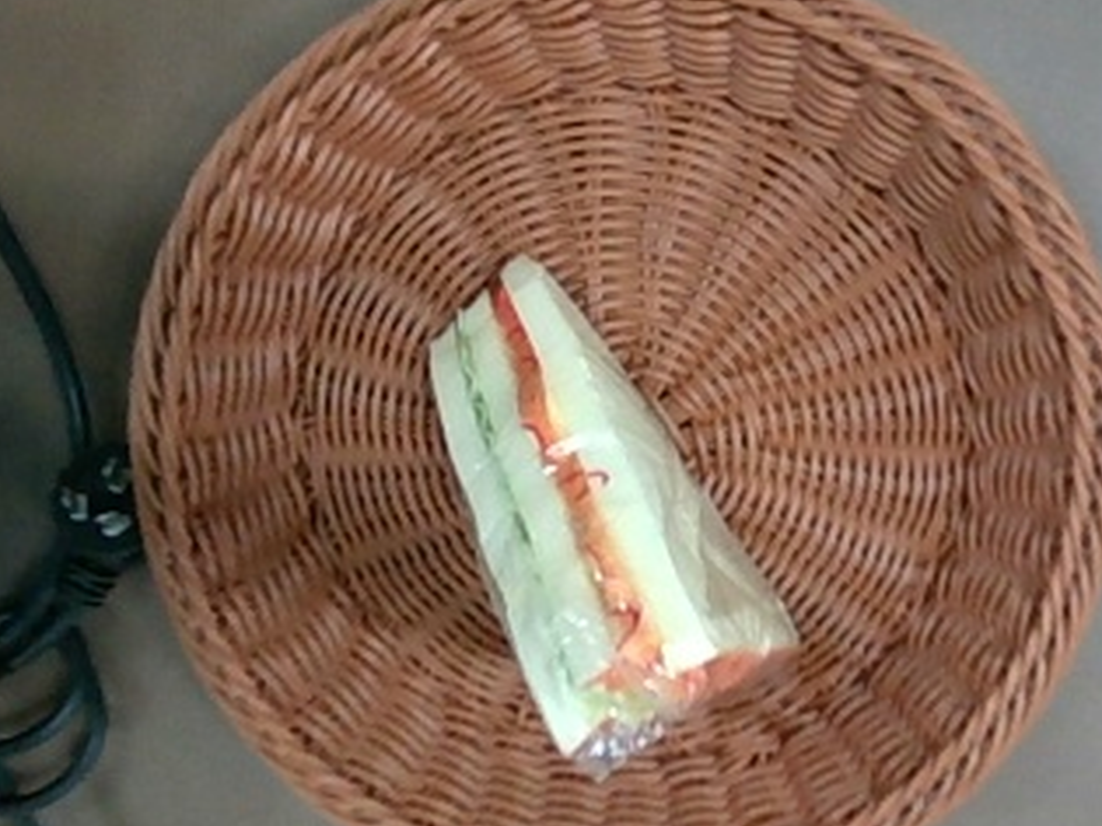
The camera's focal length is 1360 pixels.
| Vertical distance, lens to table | 44.7 cm. |
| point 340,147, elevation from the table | 3.6 cm. |
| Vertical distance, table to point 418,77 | 4.1 cm. |
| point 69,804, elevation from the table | 0.0 cm. |
